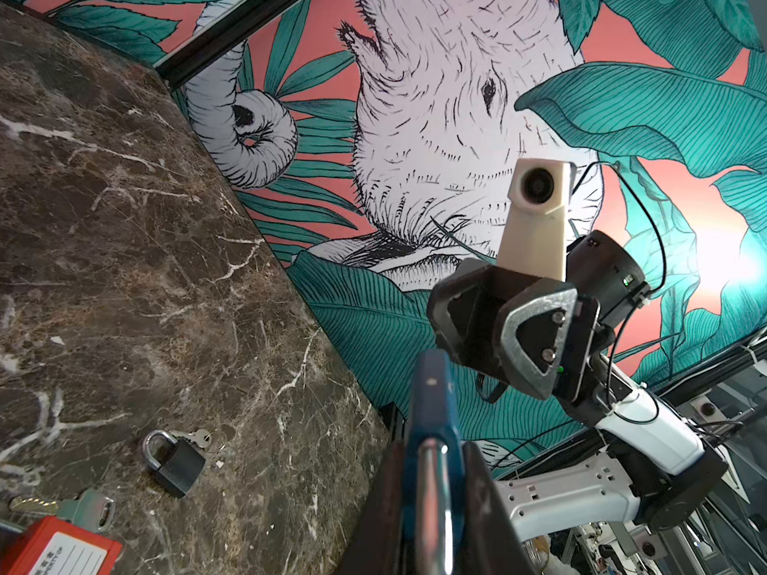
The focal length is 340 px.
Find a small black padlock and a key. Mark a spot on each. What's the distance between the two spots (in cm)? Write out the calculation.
Small black padlock: pixel (178, 472), depth ≈ 26.7 cm
Key: pixel (201, 436), depth ≈ 31.1 cm
Gap across the image ≈ 1.3 cm
Depth gap = 31.1 − 26.7 = 4.4 cm
Total distance = √(gap across the image² + depth gap²) = √(1.3² + 4.4²) = 4.6 cm
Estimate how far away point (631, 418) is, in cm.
33.4
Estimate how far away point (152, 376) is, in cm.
29.8
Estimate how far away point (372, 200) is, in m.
0.67
